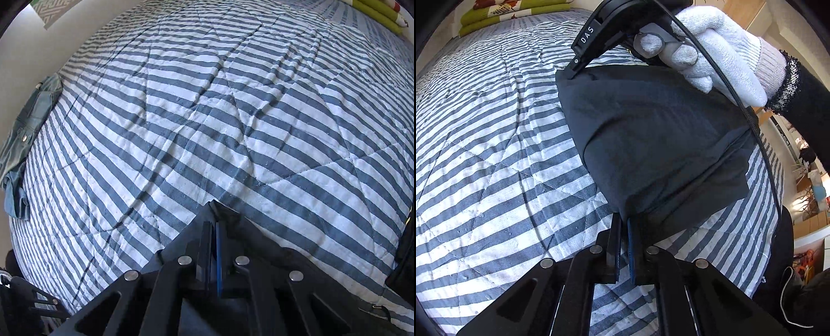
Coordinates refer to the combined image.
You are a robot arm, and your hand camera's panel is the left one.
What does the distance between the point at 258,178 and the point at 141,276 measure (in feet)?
0.31

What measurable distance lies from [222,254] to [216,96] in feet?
0.42

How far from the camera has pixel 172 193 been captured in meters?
0.13

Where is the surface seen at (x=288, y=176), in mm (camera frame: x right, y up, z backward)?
(57, -5, -112)

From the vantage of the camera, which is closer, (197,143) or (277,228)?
(277,228)

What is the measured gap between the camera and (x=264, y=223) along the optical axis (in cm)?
10.8

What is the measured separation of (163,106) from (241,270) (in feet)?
0.49

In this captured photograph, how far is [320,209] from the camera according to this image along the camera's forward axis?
100 mm

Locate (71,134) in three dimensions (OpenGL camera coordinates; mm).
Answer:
(-195, 52, -189)

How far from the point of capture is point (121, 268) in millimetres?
119

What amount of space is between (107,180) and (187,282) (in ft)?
0.42

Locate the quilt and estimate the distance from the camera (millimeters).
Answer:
(212,114), 140 millimeters

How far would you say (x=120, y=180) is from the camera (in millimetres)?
143

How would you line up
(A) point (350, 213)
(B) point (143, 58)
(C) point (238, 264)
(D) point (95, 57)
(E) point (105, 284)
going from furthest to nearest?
(D) point (95, 57) → (B) point (143, 58) → (E) point (105, 284) → (A) point (350, 213) → (C) point (238, 264)

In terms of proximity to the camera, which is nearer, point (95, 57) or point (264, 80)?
point (264, 80)

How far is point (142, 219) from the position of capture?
12.8 cm

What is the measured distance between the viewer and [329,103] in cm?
12.0

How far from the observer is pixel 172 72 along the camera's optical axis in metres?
0.17
